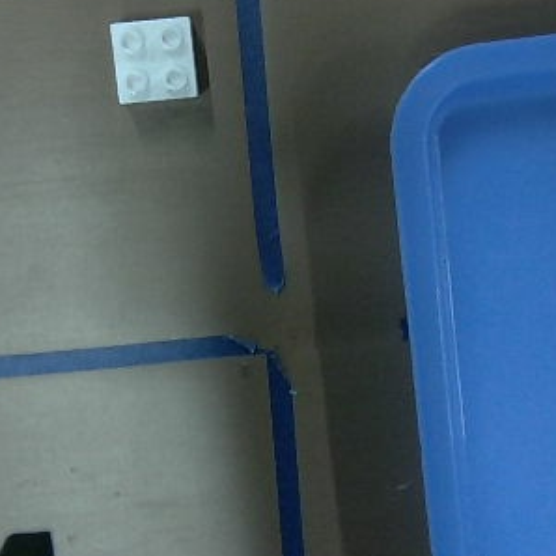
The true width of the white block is 3.2 cm.
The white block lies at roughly 34.2 cm from the camera.
